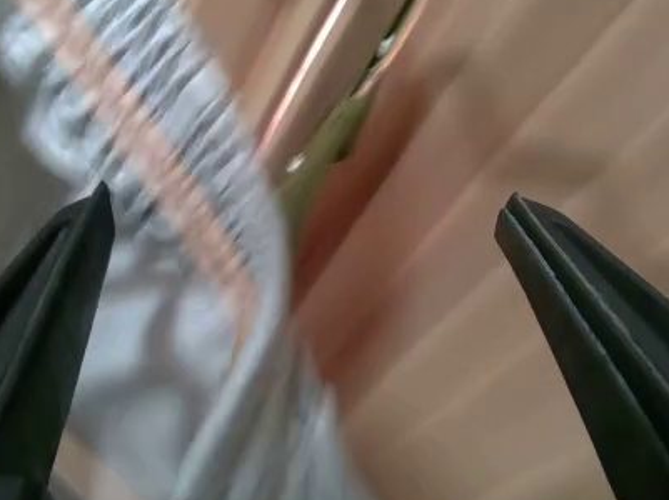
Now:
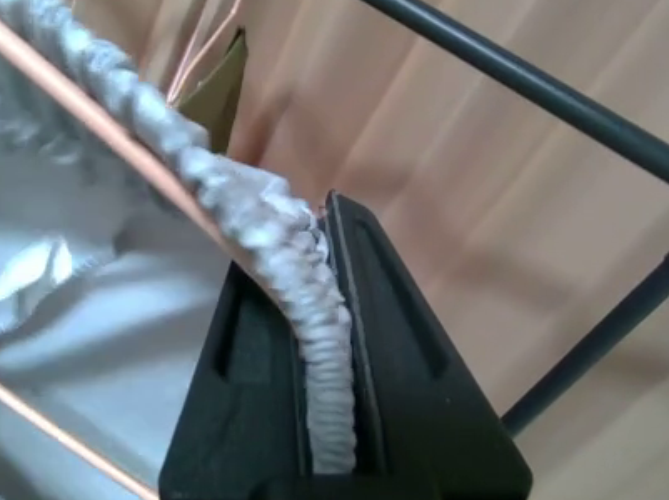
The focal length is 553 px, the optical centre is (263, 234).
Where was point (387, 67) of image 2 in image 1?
[600, 29]
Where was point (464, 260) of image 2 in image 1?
[653, 270]
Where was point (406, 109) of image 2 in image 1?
[614, 83]
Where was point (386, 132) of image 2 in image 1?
[580, 109]
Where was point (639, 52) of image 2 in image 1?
out of view
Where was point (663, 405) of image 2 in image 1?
out of view
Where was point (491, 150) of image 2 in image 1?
out of view
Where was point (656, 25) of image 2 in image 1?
out of view
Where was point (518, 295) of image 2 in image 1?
out of view
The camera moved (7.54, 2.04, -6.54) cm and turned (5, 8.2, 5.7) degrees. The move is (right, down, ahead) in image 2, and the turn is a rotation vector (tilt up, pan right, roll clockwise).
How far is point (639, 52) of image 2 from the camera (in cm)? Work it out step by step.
Match in image 1: out of view, so can't triangulate
Depth by eye ~ 50.9 cm
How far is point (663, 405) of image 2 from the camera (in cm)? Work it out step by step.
Match in image 1: out of view, so can't triangulate
Depth by eye ~ 64.6 cm
